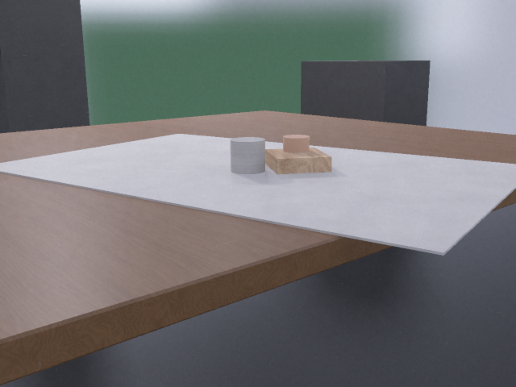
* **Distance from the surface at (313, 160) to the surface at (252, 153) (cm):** 8.1
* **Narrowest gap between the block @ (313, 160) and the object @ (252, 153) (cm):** 1.0
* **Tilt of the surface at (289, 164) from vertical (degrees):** 0
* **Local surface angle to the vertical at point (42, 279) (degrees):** 90
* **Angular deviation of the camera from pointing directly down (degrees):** 76
